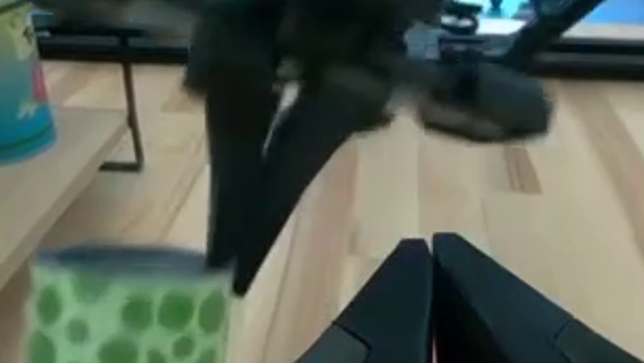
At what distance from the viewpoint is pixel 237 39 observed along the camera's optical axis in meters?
0.223

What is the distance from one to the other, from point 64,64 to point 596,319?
54.9 cm

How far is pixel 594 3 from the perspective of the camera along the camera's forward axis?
61.9 centimetres

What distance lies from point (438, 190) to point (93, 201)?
0.235 metres

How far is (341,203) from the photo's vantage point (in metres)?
0.466

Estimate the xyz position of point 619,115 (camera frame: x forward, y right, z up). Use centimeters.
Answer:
(58.7, 26.3, 5.9)

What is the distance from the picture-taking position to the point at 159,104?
1.976ft

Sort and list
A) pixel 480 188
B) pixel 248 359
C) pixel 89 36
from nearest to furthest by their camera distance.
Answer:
pixel 248 359 → pixel 480 188 → pixel 89 36

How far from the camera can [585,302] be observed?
1.235ft

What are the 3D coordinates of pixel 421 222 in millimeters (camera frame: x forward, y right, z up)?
(446, 65, -26)

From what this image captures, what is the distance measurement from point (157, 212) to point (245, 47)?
258 millimetres

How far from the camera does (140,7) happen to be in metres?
0.215

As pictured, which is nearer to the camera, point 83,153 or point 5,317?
point 5,317

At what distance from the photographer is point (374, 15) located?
8.46 inches

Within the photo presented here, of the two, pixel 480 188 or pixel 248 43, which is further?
pixel 480 188

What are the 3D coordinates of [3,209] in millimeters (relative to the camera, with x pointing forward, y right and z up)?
(383, -173, -15)

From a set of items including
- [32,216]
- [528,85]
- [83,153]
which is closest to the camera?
[528,85]

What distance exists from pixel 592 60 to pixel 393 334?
65.4 cm

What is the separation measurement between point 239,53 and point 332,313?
0.627ft

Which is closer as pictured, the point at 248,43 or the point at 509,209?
the point at 248,43

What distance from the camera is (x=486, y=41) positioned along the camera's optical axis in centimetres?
68.6

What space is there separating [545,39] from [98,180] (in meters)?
0.430

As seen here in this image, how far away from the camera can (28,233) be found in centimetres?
36.4
